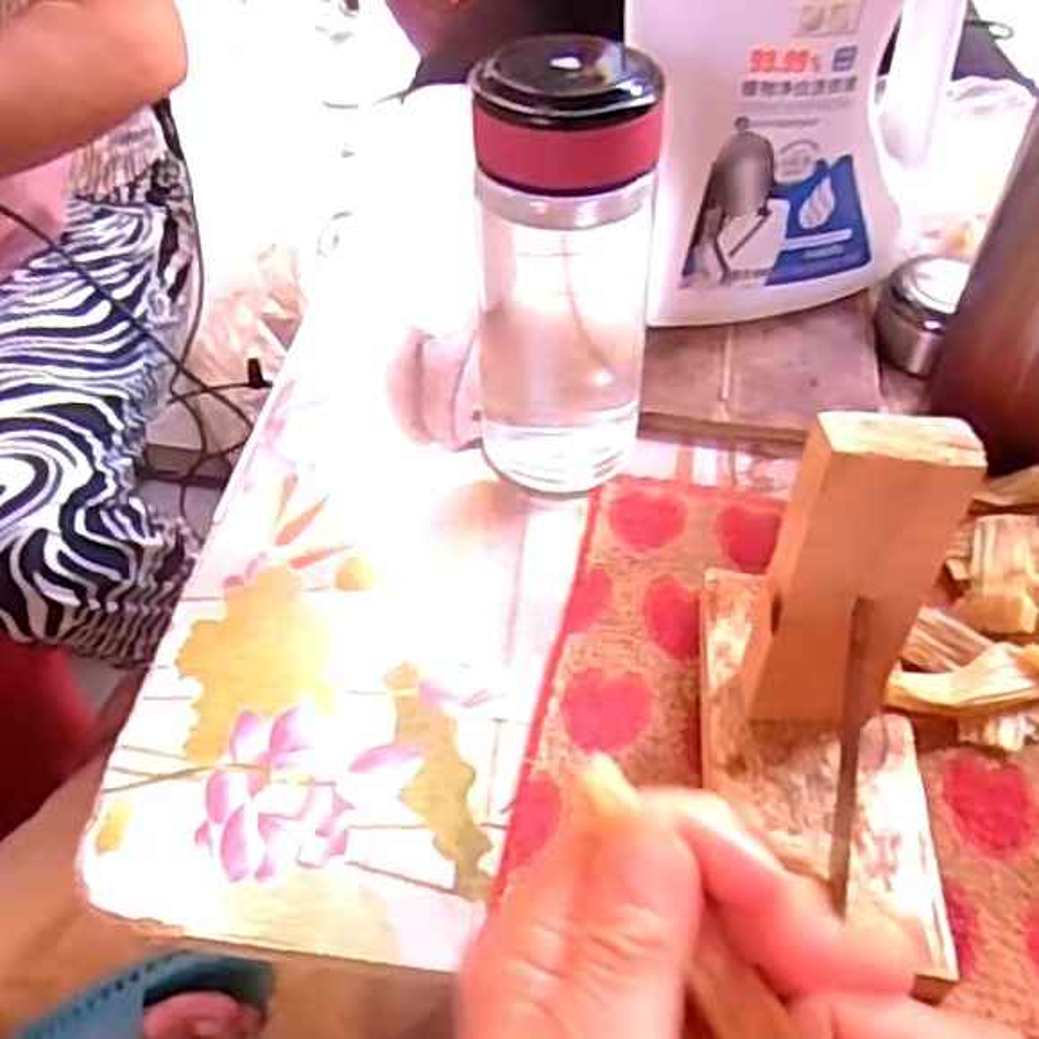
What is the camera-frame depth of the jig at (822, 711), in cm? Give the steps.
Opposite edges: (953, 418), (921, 986)
True size parallel to the image plane ≈ 17.2 cm
Size in pixels = √((953 - 921)² + (986 - 418)²) = 569 px
Focal length ≈ 1030 px
Depth = focal length × true size / size in pixels = 1030 × 17.2 / 569 = 31.1 cm
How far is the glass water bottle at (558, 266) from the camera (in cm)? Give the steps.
Opposite edges: (566, 35), (566, 494)
True size parallel to the image plane ≈ 18.1 cm
Size in pixels = 494 - 35 = 459 px
Depth = focal length × true size / size in pixels = 1030 × 18.1 / 459 = 40.6 cm
